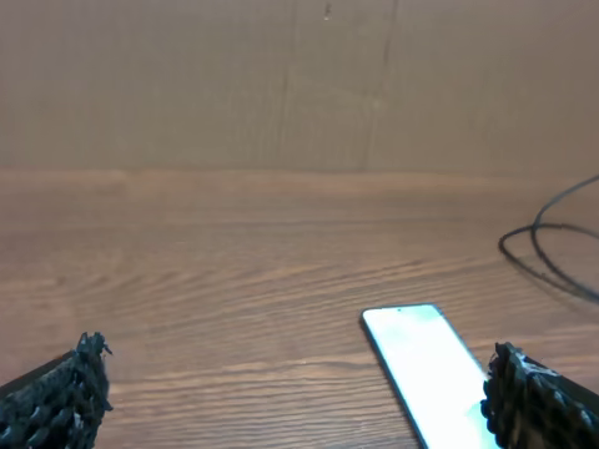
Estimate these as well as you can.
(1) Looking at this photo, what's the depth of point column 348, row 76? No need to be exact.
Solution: Its depth is about 595 millimetres.
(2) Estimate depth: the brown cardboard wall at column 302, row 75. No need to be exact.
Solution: Somewhere near 579 millimetres.
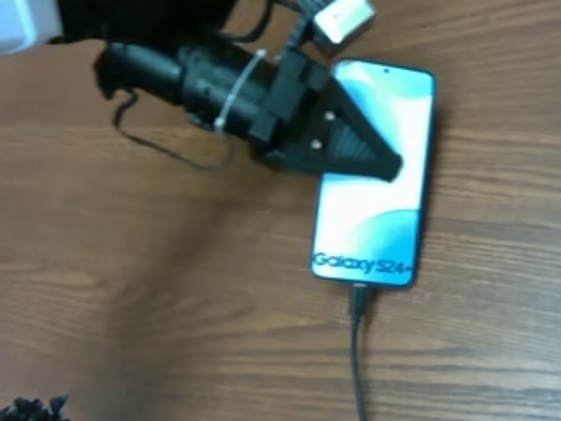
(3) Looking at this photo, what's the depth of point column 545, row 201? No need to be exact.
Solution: Its depth is about 387 millimetres.
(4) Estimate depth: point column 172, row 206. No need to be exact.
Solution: Somewhere near 574 millimetres.
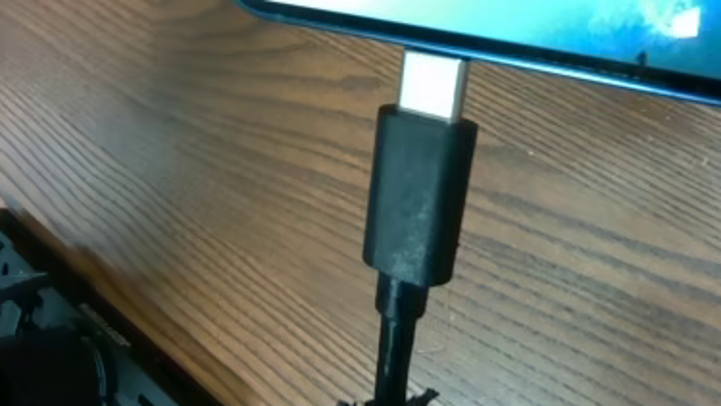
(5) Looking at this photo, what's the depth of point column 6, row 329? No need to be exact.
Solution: Its depth is about 416 millimetres.
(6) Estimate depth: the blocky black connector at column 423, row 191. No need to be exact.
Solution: Somewhere near 81 millimetres.
